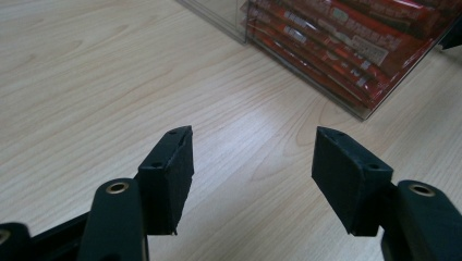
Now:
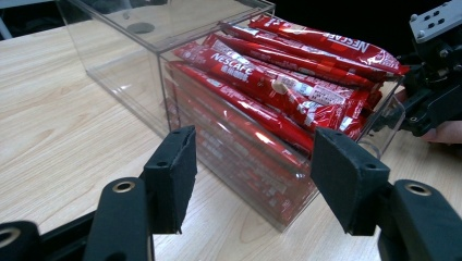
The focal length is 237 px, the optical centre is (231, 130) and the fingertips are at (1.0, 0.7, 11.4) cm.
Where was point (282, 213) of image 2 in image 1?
[372, 93]
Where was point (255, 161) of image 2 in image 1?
[354, 27]
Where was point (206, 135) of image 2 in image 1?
[291, 16]
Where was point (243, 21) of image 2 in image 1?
out of view
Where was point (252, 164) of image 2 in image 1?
[346, 35]
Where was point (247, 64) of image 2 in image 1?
out of view
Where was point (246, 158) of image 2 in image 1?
[343, 26]
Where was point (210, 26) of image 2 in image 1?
out of view
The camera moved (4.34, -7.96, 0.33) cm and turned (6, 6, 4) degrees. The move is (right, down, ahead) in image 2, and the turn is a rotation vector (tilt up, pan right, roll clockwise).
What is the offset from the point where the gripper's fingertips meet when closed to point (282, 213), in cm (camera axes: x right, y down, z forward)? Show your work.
Match in image 1: (372, 93)
Lens distortion: small
Corrected for the turn = (372, 93) rotated by (-6, -6, -4) degrees = (337, 111)
Shift in y = 111 − 213 = -102 px
Pixels from centre = 111 − 130 = -19 px
Depth = (focal length × move down − pixels from centre × move ahead) ÷ shift = (237 × (-7.96) − (-19) × 0.33) ÷ (-102) = (-1886.52 − (-6.27)) ÷ (-102) = -1880.25 ÷ (-102) = 18.4 cm
Right of the camera = (x − centre x) × depth ÷ focal length = (282 − 231) × 18.4 ÷ 237 = 4.0 cm
Down from the camera = (y − centre y) × depth ÷ focal length = (213 − 130) × 18.4 ÷ 237 = 6.4 cm
From the fingertips = (right, down, depth) − fingertips = (4.0, 6.4, 18.4) − (1.0, 0.7, 11.4) = (3.0, 5.7, 7.0) cm
Between the fingers? no
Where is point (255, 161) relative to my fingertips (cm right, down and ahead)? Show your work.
Match in image 1: (354, 27)
Lens distortion: small
Corrected for the turn = (354, 27) rotated by (-6, -6, -4) degrees = (314, 52)
Shift in y = 52 − 161 = -109 px
Pixels from centre = 52 − 130 = -78 px
Depth = (focal length × move down − pixels from centre × move ahead) ÷ shift = (237 × (-7.96) − (-78) × 0.33) ÷ (-109) = (-1886.52 − (-25.74)) ÷ (-109) = -1860.78 ÷ (-109) = 17.1 cm
Right of the camera = (x − centre x) × depth ÷ focal length = (255 − 231) × 17.1 ÷ 237 = 1.7 cm
Down from the camera = (y − centre y) × depth ÷ focal length = (161 − 130) × 17.1 ÷ 237 = 2.2 cm
From the fingertips = (right, down, depth) − fingertips = (1.7, 2.2, 17.1) − (1.0, 0.7, 11.4) = (0.7, 1.5, 5.7) cm
Between the fingers? no
